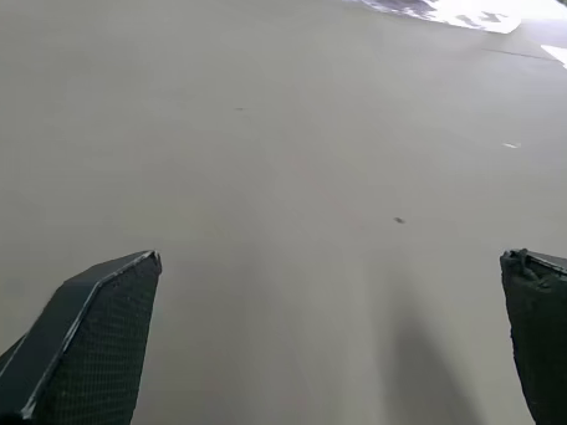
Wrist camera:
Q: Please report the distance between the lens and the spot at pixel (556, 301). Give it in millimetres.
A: Roughly 79 millimetres from the viewpoint.
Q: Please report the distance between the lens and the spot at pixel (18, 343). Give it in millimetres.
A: Roughly 66 millimetres from the viewpoint.
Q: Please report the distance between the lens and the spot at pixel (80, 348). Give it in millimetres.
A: Roughly 66 millimetres from the viewpoint.
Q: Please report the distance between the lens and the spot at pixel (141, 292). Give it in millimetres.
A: Roughly 91 millimetres from the viewpoint.
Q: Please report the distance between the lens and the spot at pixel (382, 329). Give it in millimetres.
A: Roughly 128 millimetres from the viewpoint.
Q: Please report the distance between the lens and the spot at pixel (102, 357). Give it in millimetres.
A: Roughly 72 millimetres from the viewpoint.
